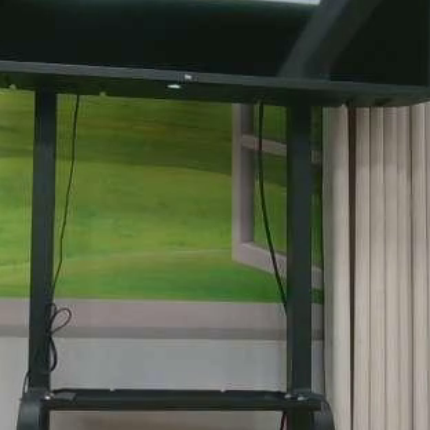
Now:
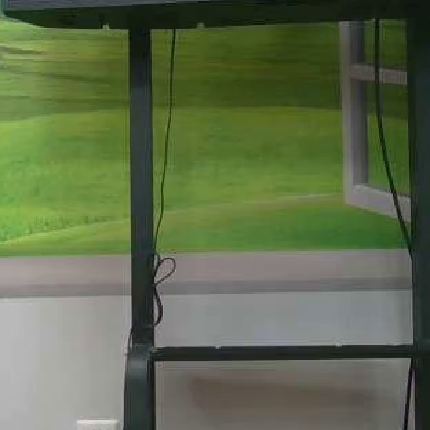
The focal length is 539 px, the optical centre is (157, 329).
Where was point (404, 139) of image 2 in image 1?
[285, 205]
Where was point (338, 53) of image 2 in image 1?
[230, 123]
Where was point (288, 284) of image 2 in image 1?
[179, 332]
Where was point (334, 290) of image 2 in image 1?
[220, 338]
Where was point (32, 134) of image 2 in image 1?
out of view
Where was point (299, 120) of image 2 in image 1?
[193, 181]
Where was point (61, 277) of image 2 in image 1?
out of view
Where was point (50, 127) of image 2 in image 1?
out of view
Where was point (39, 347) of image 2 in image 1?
out of view
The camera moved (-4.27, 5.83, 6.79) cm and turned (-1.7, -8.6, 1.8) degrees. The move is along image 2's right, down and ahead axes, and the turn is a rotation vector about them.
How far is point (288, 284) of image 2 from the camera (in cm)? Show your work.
In image 1: (179, 332)
Lens distortion: small
Corrected for the turn = (179, 332) rotated by (1.7, 8.6, -1.8) degrees = (261, 314)
Shift in y = 314 - 284 = 30 px
Pixels from centre = 314 - 329 = -15 px
Depth = (focal length * move down - pixels from centre * move ahead) / shift = (539 * 5.83 - (-15) * 6.79) / 30 = (3142.37 - (-101.85)) / 30 = 3244.22 / 30 = 108.1 cm
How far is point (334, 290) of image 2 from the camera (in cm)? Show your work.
In image 1: (220, 338)
Lens distortion: small
Corrected for the turn = (220, 338) rotated by (1.7, 8.6, -1.8) degrees = (304, 319)
Shift in x = 304 - 334 = -30 px
Pixels from centre = 304 - 157 = 147 px
Depth = (focal length * move right - pixels from centre * move ahead) / shift = (539 * (-4.27) - 147 * 6.79) / (-30) = (-2301.53 - 998.13) / (-30) = -3299.66 / (-30) = 110.0 cm
